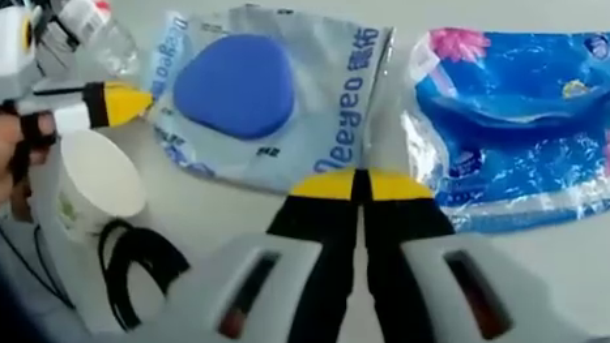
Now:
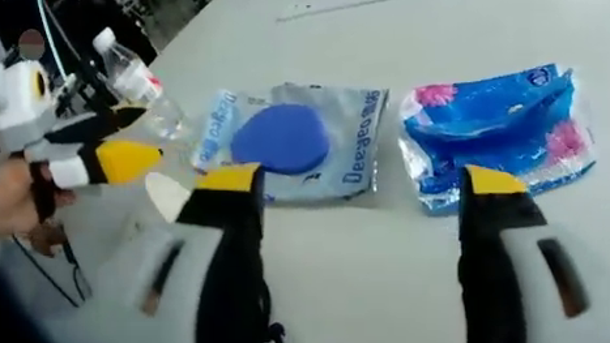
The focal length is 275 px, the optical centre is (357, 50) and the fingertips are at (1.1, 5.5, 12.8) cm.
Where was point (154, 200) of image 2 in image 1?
[69, 169]
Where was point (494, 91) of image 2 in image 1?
[541, 54]
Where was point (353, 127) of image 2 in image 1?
[333, 82]
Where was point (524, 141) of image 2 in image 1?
[577, 138]
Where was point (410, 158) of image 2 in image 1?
[418, 147]
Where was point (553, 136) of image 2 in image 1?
out of view
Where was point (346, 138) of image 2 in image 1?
[322, 98]
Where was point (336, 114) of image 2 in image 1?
[309, 55]
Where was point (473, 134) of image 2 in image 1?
[523, 121]
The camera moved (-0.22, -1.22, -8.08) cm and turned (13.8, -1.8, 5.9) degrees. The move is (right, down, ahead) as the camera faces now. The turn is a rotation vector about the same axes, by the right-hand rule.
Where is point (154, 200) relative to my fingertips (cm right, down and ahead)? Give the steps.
Match in image 1: (69, 169)
Lens distortion: too large to triangulate
Depth ≈ 14.6 cm
Right of the camera ≈ -15.9 cm
Down from the camera ≈ 11.9 cm
Offset = (right, down, depth) - fingertips = (-15.9, 11.9, 14.6) - (1.1, 5.5, 12.8) = (-17.0, 6.4, 1.8) cm
Between the fingers? no
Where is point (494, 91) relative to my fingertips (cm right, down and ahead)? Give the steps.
Match in image 1: (541, 54)
Lens distortion: too large to triangulate
Depth ≈ 20.6 cm
Right of the camera ≈ 11.3 cm
Down from the camera ≈ 3.5 cm
Offset = (right, down, depth) - fingertips = (11.3, 3.5, 20.6) - (1.1, 5.5, 12.8) = (10.2, -2.0, 7.8) cm
Between the fingers? no
